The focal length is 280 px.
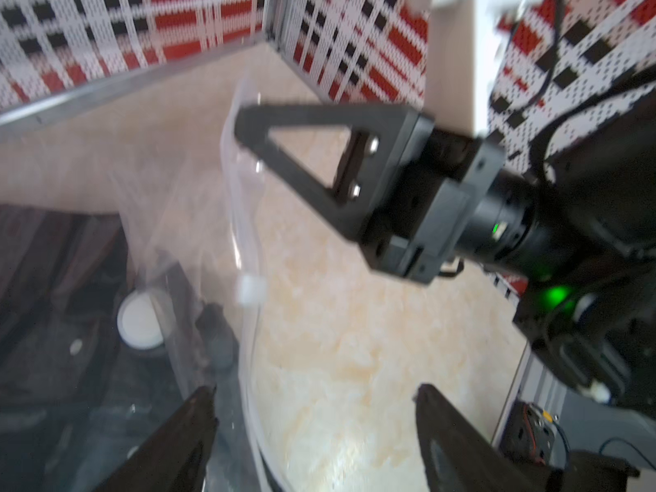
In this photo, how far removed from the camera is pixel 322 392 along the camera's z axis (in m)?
0.343

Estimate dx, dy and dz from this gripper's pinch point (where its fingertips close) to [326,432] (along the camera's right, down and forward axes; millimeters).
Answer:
(3, 158, 234)

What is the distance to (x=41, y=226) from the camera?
0.960 feet

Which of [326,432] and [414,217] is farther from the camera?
[326,432]

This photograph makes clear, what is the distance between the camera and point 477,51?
11.7 centimetres

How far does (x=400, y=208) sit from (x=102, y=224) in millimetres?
357

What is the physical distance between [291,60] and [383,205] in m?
0.588

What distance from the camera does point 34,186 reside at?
303 millimetres

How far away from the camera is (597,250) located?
0.511ft

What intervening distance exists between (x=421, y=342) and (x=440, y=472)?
358 millimetres

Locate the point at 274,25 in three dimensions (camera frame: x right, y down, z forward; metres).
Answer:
(-0.110, -0.419, 0.547)

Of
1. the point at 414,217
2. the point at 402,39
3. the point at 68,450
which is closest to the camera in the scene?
the point at 414,217

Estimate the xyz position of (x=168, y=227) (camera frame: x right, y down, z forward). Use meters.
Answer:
(-0.205, -0.022, 0.342)

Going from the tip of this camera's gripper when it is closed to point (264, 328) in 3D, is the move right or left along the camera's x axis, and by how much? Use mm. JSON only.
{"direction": "left", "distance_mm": 75}

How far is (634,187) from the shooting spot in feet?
0.390

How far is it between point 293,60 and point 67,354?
2.012 feet

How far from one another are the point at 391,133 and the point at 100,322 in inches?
13.27

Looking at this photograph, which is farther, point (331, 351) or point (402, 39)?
point (402, 39)

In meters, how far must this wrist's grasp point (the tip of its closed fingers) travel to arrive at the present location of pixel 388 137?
0.103

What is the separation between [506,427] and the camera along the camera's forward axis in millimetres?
417

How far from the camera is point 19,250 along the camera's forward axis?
27.7 centimetres

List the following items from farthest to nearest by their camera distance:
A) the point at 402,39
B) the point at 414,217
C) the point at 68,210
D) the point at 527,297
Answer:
the point at 402,39
the point at 68,210
the point at 527,297
the point at 414,217

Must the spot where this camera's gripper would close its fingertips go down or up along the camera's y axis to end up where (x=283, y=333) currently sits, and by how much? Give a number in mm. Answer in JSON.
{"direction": "down", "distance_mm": 55}

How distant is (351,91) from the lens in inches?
21.88

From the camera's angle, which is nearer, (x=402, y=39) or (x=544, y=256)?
(x=544, y=256)

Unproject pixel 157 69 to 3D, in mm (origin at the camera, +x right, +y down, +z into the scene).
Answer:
(-277, -268, 429)

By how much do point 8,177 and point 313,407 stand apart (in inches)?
17.21
